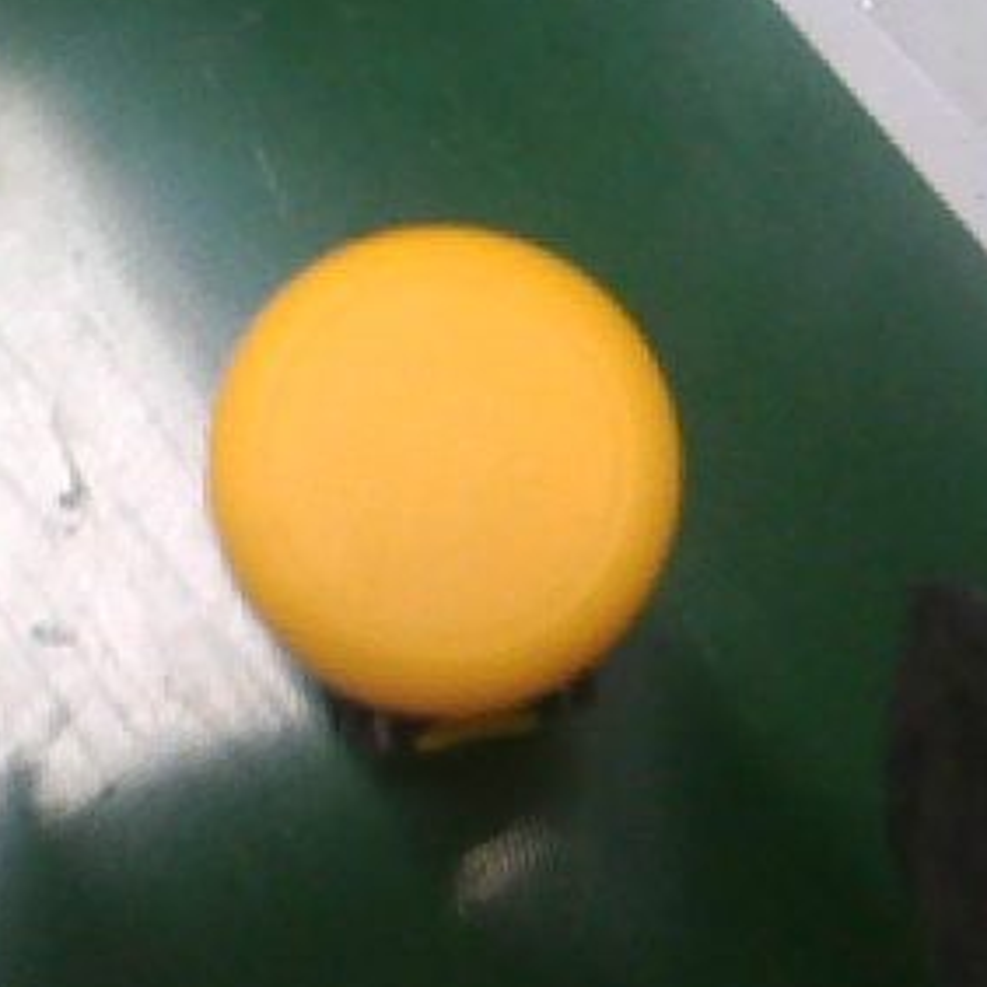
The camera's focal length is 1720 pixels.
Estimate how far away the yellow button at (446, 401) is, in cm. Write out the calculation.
Real size ~ 3.9 cm
Endpoints: (446, 229), (446, 715)
Size in the image = 715 - 229 = 486 px
Distance from the camera = focal length * real size / size in the image = 1720 * 3.9 / 486 = 13.8 cm
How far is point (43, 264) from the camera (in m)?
0.22
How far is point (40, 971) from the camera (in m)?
0.19
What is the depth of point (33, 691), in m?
0.20
